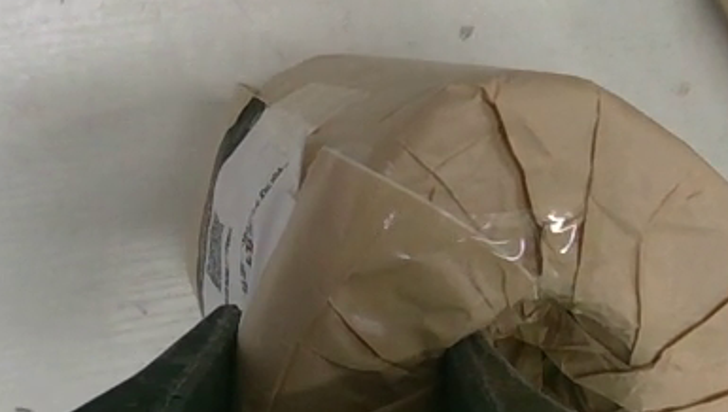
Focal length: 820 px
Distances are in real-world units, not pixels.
straight-line distance the spot at (171, 274) to the spot at (233, 318): 130 mm.
greater camera distance (the spot at (401, 284), the spot at (171, 274)): The spot at (171, 274).
depth of the spot at (651, 227): 130 mm.
which farther the spot at (328, 31) vs the spot at (367, 305): The spot at (328, 31).
